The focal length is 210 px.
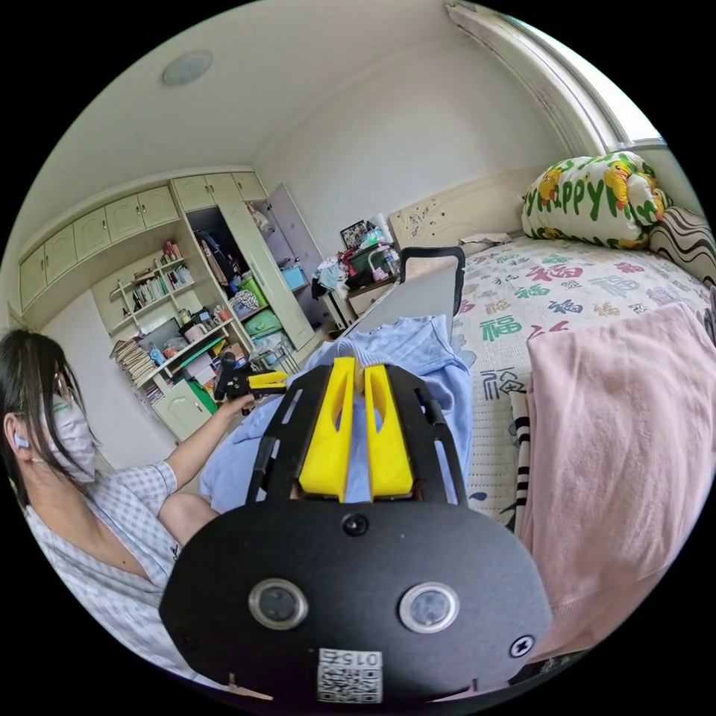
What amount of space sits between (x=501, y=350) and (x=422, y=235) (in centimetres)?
220.1

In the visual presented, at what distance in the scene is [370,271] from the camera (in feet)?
7.266

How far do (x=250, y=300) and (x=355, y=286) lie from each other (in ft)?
4.470

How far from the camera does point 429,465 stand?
6.3 centimetres

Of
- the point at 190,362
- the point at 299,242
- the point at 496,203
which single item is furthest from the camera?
the point at 299,242

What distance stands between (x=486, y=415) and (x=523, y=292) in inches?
20.78

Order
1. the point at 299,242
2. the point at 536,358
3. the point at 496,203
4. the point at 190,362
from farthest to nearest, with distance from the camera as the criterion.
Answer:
the point at 299,242 → the point at 190,362 → the point at 496,203 → the point at 536,358

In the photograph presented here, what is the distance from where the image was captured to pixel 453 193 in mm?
1629

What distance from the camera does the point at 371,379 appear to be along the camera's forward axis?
107mm

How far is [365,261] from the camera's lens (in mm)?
2201

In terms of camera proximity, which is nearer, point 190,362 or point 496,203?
point 496,203

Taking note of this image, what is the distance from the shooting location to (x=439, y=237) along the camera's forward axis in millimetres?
1960

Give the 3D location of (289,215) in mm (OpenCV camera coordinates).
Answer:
(-1041, -2224, 2661)

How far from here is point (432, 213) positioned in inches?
73.14

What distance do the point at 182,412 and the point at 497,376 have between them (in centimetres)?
252.3

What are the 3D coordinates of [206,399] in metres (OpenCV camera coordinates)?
(-1.721, 0.434, 2.006)

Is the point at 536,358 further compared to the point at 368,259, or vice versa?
the point at 368,259

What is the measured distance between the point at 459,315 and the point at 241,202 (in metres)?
3.343

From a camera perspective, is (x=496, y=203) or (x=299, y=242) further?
(x=299, y=242)

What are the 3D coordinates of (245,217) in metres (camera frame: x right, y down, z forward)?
(-1.590, -2.040, 2.308)

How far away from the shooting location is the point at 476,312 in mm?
607

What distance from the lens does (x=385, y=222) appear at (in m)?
2.164

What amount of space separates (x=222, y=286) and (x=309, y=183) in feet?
6.141
